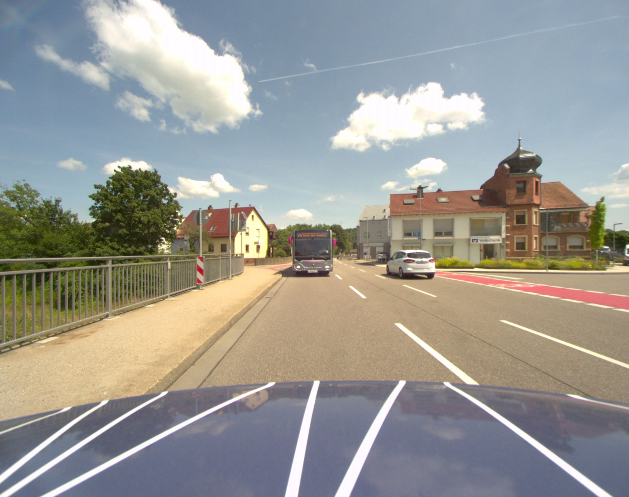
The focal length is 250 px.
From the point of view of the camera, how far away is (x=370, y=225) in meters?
54.3

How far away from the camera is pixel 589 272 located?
17821mm

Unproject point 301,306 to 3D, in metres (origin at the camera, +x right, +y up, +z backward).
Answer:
(-0.38, -1.80, -7.80)

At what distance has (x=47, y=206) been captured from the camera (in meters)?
32.3

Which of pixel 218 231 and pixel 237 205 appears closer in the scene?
pixel 218 231

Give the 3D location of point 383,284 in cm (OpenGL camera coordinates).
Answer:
(346, -179, -1253)

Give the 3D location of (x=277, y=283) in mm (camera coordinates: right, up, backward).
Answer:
(-1912, -1815, -13225)

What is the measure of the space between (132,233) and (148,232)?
1.50 meters

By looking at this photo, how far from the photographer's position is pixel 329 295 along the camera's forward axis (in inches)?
376

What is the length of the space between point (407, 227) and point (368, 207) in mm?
28980

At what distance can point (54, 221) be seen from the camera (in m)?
33.0

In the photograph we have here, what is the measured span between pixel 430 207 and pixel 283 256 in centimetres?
2187

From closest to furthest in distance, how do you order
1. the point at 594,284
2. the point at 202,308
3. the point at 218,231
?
1. the point at 202,308
2. the point at 594,284
3. the point at 218,231

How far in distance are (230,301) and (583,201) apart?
40.0 m

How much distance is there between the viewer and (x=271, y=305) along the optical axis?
8.02 metres

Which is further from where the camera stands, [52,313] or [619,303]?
[619,303]

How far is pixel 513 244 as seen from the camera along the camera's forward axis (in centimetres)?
2752

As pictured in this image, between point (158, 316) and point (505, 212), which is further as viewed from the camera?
point (505, 212)

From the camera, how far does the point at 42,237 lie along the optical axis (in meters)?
32.8

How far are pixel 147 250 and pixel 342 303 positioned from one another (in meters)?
28.8

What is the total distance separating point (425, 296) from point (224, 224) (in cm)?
3600

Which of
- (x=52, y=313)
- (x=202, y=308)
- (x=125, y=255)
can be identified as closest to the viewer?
(x=52, y=313)

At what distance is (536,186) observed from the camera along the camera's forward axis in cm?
2709
